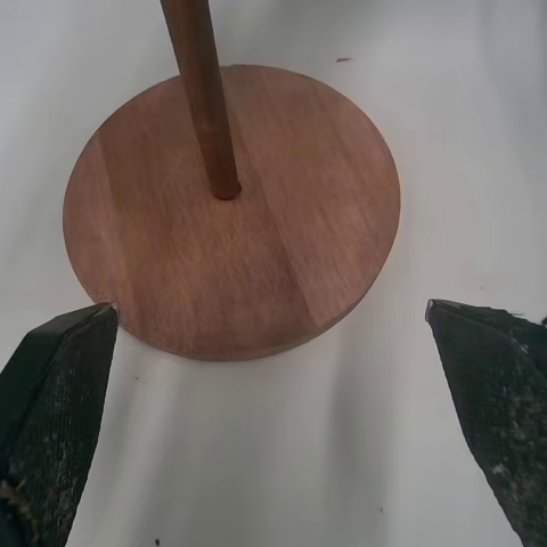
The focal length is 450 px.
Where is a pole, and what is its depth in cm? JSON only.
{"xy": [203, 92], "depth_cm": 13.3}
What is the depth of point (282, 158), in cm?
19.1
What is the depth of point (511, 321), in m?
0.077
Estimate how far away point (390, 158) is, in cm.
18.7
